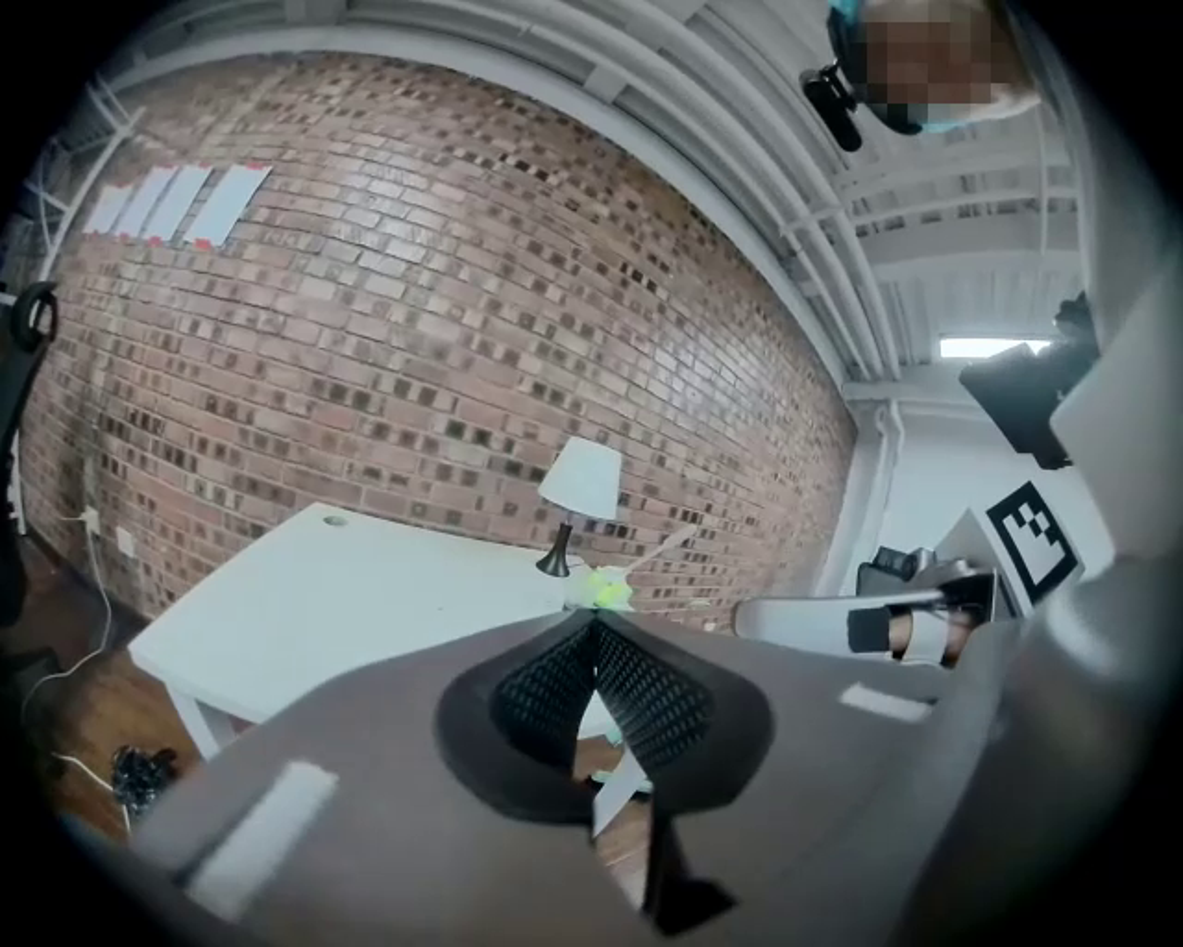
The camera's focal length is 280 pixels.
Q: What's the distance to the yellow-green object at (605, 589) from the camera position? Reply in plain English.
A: Roughly 24.5 inches.
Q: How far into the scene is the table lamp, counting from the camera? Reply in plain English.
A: I'd say 25.6 inches.
